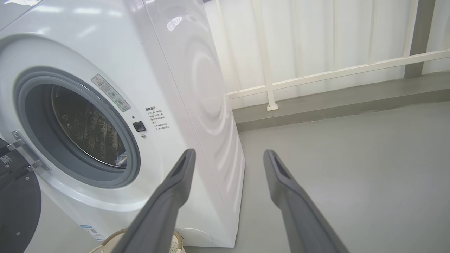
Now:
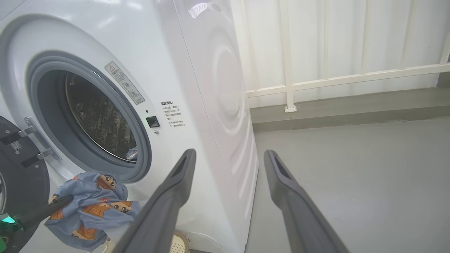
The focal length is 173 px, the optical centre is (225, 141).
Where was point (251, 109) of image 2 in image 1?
[234, 110]
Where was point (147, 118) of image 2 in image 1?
[134, 124]
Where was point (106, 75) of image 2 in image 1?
[93, 86]
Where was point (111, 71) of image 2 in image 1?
[97, 83]
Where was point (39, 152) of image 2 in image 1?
[29, 165]
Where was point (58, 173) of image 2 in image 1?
[49, 184]
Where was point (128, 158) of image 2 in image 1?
[117, 164]
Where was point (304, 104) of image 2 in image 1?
[285, 102]
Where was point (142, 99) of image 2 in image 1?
[128, 107]
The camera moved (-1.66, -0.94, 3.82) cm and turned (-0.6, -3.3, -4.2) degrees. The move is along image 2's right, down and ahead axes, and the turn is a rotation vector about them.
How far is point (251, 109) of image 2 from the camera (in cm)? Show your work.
Match in image 1: (234, 110)
Lens distortion: small
Corrected for the turn = (234, 110) rotated by (0.6, 3.3, 4.2) degrees = (246, 109)
Parallax in x = 246 - 251 = -5 px, too small to triangulate
Depth by eye ~ 133.6 cm
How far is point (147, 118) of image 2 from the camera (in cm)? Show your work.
Match in image 1: (134, 124)
Lens distortion: small
Corrected for the turn = (134, 124) rotated by (0.6, 3.3, 4.2) degrees = (148, 117)
Parallax in x = 148 - 147 = 1 px, too small to triangulate
Depth by eye ~ 33.2 cm
